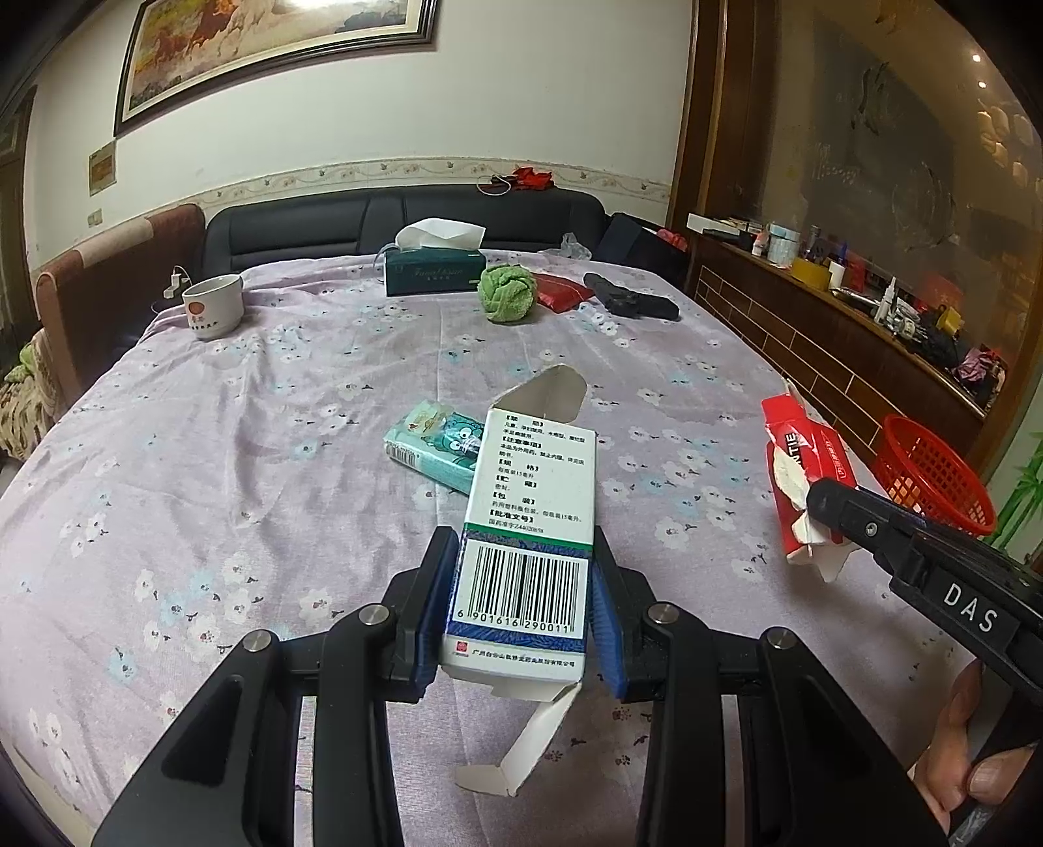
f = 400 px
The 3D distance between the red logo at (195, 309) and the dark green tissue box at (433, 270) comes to three hundred twenty-six millimetres.
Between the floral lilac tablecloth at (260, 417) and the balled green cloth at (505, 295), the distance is two hundred ninety-three millimetres.
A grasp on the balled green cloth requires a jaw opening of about sixty-eight millimetres.
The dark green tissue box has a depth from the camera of five hundred eleven millimetres.
